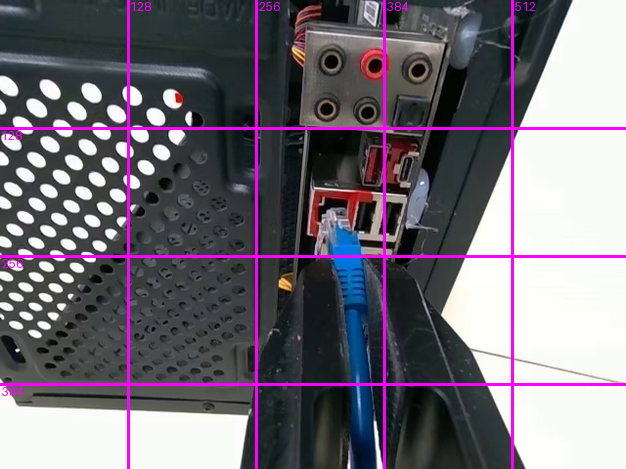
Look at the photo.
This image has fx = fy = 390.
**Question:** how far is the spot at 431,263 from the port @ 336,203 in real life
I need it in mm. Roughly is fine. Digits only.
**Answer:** 43

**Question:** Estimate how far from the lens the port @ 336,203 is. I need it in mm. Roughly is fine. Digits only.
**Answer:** 130

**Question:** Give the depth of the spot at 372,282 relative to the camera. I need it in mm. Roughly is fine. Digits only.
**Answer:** 81

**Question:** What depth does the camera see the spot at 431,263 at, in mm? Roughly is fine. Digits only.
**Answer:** 142

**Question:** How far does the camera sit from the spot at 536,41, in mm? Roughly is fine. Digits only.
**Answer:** 99

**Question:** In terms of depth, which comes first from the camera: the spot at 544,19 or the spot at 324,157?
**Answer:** spot at 544,19

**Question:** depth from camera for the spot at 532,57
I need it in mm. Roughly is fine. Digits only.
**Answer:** 101

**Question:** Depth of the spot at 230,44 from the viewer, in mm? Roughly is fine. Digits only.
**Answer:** 97

